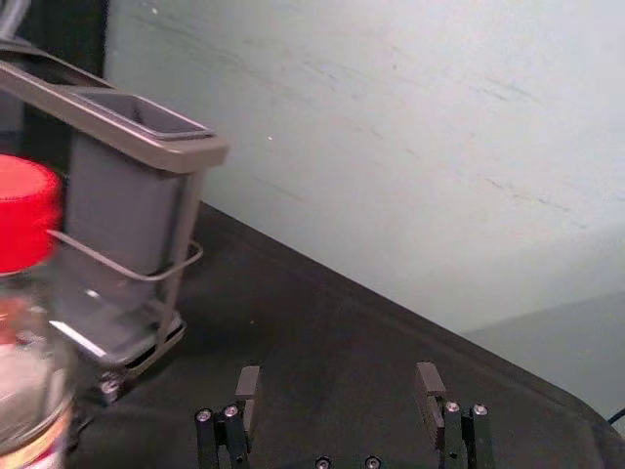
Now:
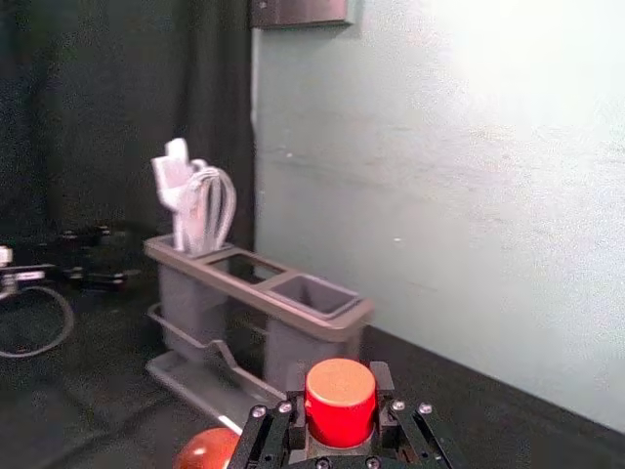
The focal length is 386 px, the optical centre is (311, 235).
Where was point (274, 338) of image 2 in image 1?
[80, 169]
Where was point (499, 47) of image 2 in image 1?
out of view
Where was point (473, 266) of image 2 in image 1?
[341, 178]
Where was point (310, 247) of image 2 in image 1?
hidden
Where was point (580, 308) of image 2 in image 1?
[426, 229]
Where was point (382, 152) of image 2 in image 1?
[268, 33]
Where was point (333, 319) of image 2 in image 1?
[168, 141]
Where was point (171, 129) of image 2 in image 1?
out of view
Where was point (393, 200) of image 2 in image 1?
[271, 93]
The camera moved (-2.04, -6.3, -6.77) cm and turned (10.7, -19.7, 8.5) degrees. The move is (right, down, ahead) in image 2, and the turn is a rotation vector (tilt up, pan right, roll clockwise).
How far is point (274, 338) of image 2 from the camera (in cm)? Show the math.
Same point in image 1: (80, 169)
Lens distortion: small
With the camera's turn undone = (80, 169) rotated by (-10.7, 19.7, -8.5) degrees = (234, 267)
Shift in y = 267 - 338 = -71 px
Pixels from centre = 267 - 235 = 32 px
Depth = (focal length * move down - pixels from centre * move ahead) / shift = (386 * (-6.3) - 32 * (-6.77)) / (-71) = (-2431.8 - (-216.64)) / (-71) = -2215.16 / (-71) = 31.2 cm
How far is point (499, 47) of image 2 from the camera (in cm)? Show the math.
Same point in image 1: out of view, so can't triangulate
Depth ~ 64.5 cm
